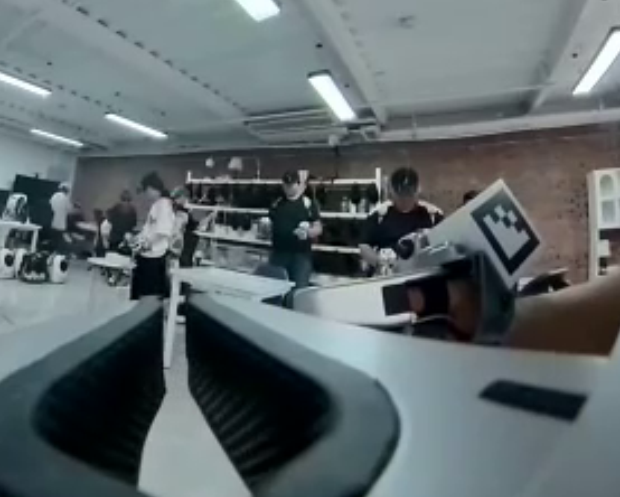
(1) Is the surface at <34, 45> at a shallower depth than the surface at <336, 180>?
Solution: Yes.
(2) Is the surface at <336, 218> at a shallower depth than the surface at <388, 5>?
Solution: No.
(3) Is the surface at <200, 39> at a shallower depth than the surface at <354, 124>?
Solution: Yes.
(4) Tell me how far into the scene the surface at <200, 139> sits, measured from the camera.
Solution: 4.38 m.
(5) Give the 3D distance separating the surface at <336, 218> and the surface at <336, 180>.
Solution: 0.46 m.
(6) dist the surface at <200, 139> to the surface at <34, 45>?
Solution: 2.58 m.
